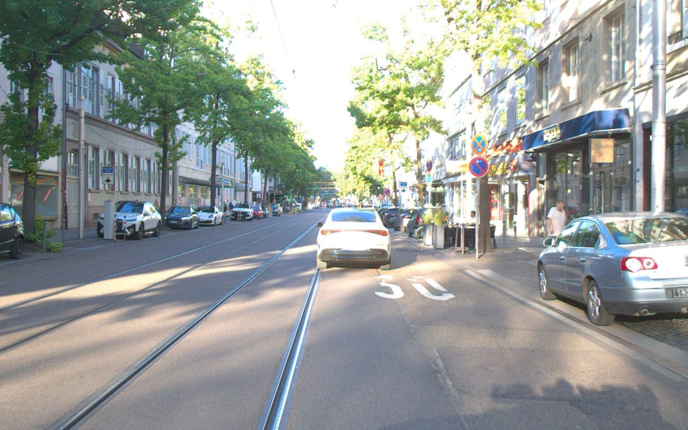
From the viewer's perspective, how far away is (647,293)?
8538mm

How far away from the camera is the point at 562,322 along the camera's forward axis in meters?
9.51

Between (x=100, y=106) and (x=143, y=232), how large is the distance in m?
13.0

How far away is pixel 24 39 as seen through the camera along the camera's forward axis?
81.9ft

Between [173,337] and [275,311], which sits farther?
[275,311]

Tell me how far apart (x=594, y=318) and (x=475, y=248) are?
13742mm

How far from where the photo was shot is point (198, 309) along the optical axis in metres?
10.5

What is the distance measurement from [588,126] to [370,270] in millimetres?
9356

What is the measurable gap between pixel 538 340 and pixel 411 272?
796cm

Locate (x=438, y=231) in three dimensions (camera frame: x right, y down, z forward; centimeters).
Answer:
(342, 56, 2545)

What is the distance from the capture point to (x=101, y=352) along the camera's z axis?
7514 millimetres

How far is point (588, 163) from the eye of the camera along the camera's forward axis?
25099mm

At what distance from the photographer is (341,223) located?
1636cm

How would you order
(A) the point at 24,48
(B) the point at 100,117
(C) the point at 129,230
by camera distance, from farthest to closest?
(B) the point at 100,117, (C) the point at 129,230, (A) the point at 24,48

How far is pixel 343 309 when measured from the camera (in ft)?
34.4

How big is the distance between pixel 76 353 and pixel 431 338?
392 cm

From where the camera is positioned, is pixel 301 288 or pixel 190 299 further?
pixel 301 288

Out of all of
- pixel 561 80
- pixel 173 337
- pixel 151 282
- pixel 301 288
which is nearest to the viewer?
pixel 173 337

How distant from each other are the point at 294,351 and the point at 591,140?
1983 cm

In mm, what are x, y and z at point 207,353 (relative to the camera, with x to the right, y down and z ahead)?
(-1449, 1398, 7434)

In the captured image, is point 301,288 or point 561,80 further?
point 561,80

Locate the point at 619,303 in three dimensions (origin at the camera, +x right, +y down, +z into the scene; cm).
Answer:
(365, 112, 929)

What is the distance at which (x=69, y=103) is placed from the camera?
122ft
